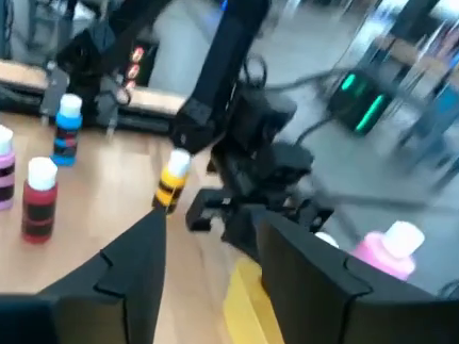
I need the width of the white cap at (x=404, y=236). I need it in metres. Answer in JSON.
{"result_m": 0.035}

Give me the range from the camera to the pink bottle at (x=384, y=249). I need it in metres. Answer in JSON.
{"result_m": 0.315}

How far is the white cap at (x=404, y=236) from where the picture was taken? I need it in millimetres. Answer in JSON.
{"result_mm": 306}

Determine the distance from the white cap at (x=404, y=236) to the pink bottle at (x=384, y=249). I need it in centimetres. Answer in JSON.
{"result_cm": 2.0}

